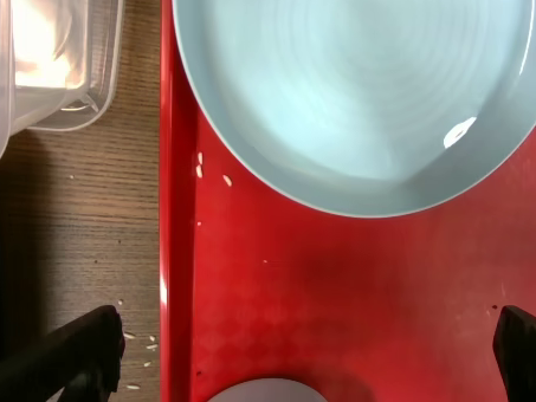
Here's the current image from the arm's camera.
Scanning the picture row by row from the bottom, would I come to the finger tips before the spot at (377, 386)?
No.

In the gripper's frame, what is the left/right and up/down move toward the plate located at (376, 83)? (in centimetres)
It's 3.3 cm right and 3.6 cm up in the gripper's frame.

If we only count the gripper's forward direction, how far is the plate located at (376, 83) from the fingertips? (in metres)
About 0.126 m along the axis.

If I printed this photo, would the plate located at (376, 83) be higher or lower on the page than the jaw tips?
In the photo, the plate located at (376, 83) appears higher than the jaw tips.

